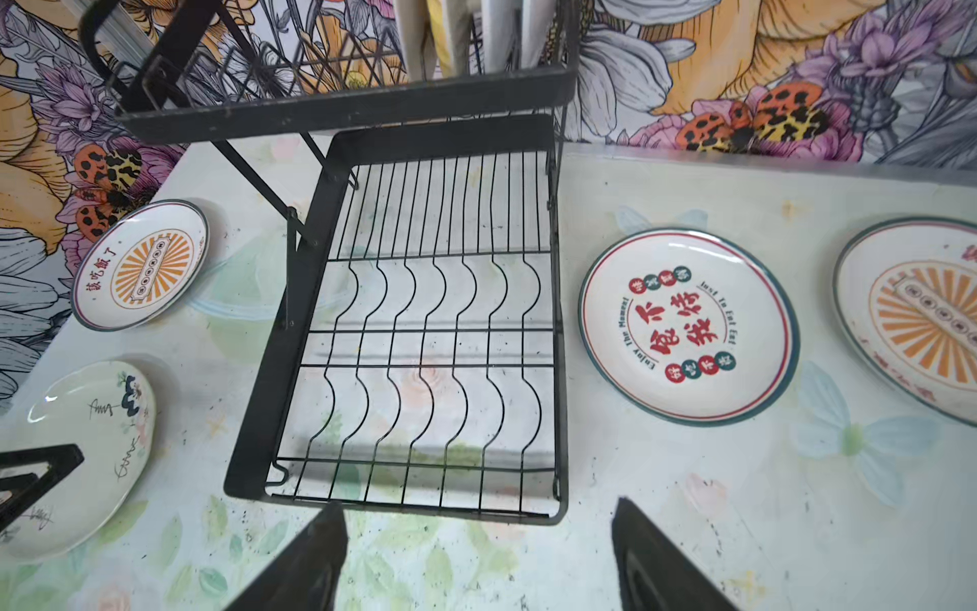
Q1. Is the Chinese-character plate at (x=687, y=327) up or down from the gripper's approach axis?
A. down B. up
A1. A

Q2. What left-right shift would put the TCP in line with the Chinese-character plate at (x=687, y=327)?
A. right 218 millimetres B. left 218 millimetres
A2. A

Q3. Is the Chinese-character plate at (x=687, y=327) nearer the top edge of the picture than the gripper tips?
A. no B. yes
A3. B

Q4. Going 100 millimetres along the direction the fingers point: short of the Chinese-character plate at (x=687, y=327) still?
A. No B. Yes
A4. B

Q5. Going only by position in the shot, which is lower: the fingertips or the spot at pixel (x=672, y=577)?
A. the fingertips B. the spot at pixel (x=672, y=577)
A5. B

